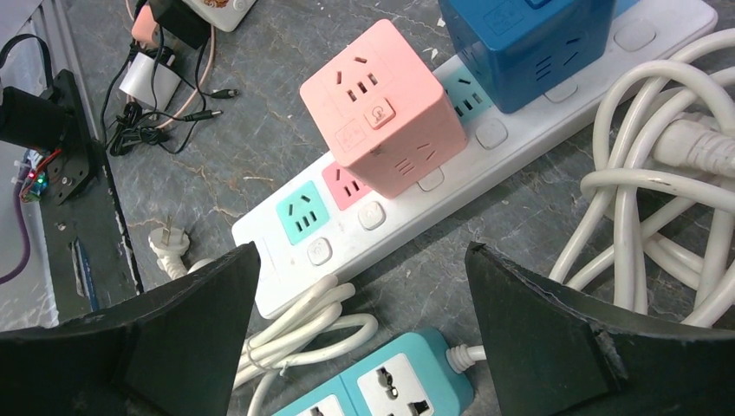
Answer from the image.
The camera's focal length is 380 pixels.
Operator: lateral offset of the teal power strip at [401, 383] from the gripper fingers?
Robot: 0.021 m to the right.
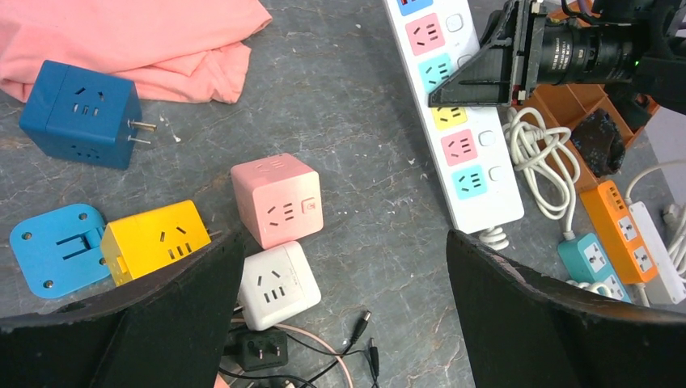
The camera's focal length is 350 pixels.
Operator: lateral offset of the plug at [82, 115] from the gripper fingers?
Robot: 0.195 m to the left.
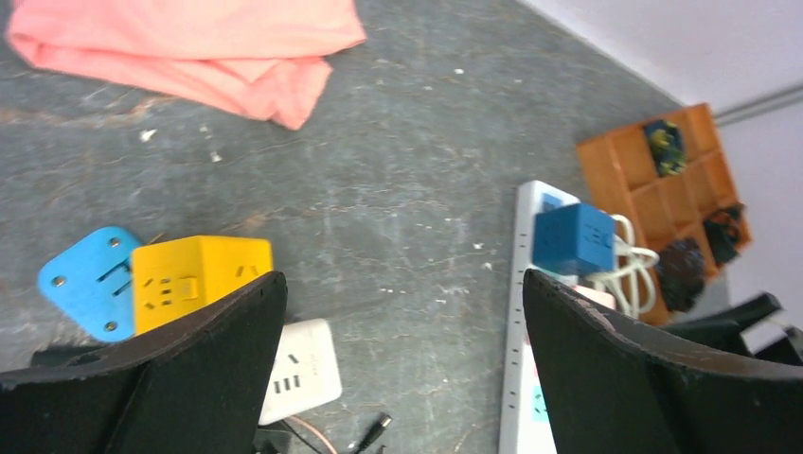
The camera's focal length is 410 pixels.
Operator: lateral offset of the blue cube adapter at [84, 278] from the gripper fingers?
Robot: 0.199 m to the left.
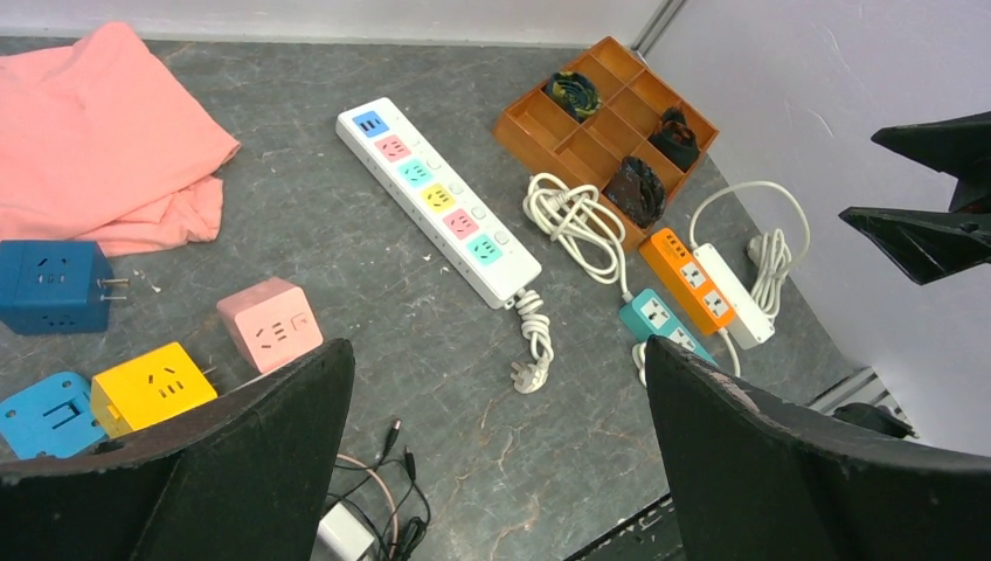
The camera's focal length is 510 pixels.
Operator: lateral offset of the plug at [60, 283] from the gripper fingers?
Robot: 0.338 m to the left.
